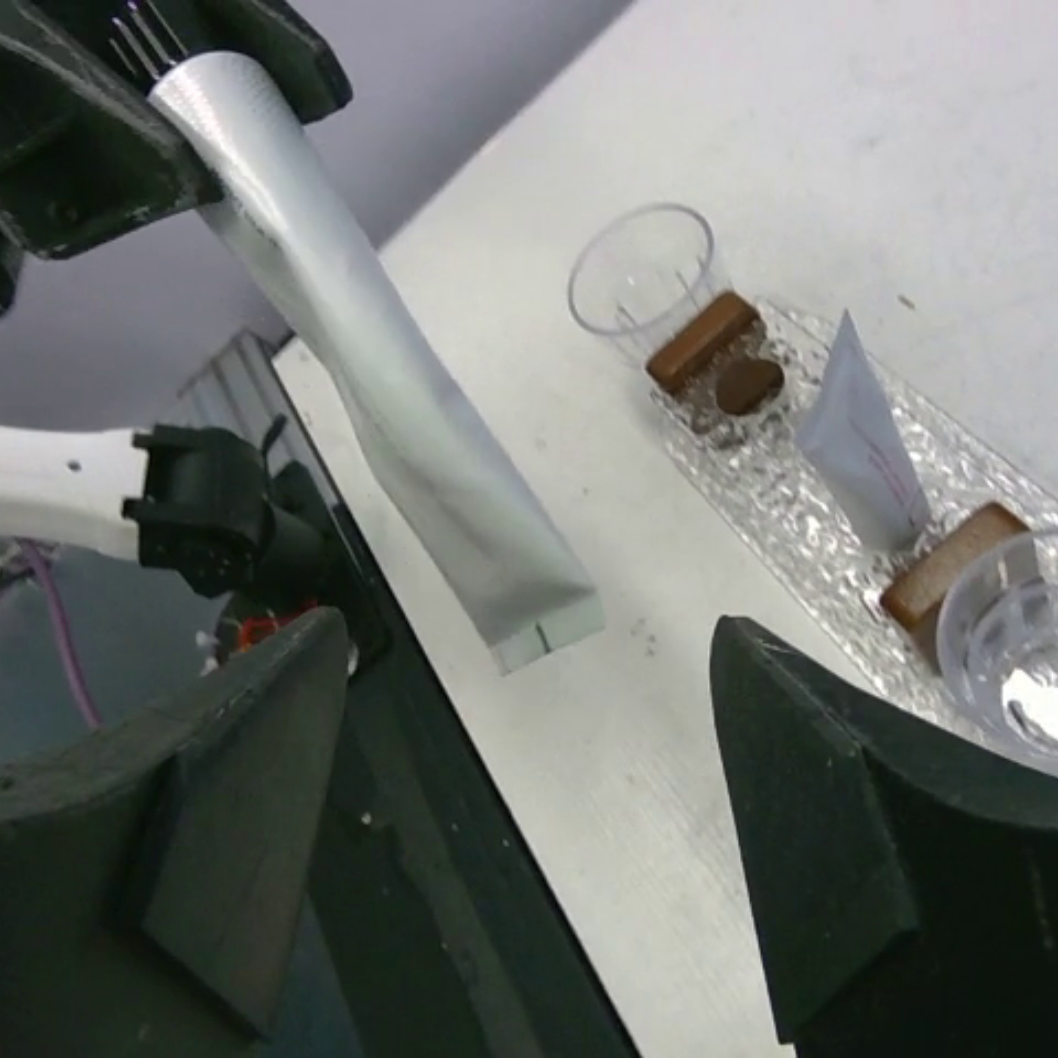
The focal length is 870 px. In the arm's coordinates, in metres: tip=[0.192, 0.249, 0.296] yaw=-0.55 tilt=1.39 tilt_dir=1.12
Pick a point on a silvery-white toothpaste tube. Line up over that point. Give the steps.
Silvery-white toothpaste tube: at (437, 461)
Going straight down, the gripper lands at: (872, 850)
Error right in the image ≈ -0.014 m
Error up in the image ≈ 0.035 m
Image right, in the arm's axes = (cos(yaw), sin(yaw)) = (cos(-0.55), sin(-0.55)) = (0.853, -0.523)
Image up, in the arm's axes = (-sin(yaw), cos(yaw)) = (0.523, 0.853)
Move = error right × image right + error up × image up = -0.014 × (0.853, -0.523) + 0.035 × (0.523, 0.853) = (0.006, 0.037) m
New position = tip + move = (0.192, 0.249) + (0.006, 0.037) = (0.198, 0.286) m
Distance to move = √(0.006² + 0.037²) = 0.037 m
Lined up before moving (within 0.02 m)? 0.037 ≥ 0.02, so no
